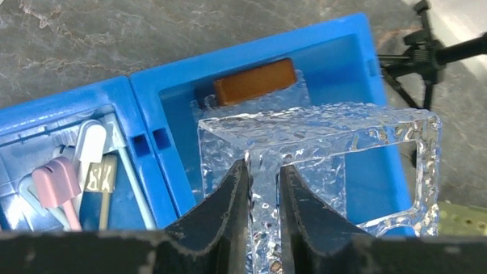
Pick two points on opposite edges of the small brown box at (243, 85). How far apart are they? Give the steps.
Physical size ≈ 5.7 cm
Edge pixels: (215, 95), (294, 70)
Size in the image = √((294 − 215)² + (95 − 70)²) = 83 px
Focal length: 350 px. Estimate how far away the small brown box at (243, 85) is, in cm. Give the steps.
Depth = focal length × physical size ÷ size in the image = 350 × 5.7 ÷ 83 = 24.0 cm
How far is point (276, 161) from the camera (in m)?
0.140
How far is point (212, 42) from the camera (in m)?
0.302
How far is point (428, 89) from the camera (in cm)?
32.8
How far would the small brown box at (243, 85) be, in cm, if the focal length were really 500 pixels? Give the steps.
Depth = focal length × physical size ÷ size in the image = 500 × 5.7 ÷ 83 = 34.3 cm
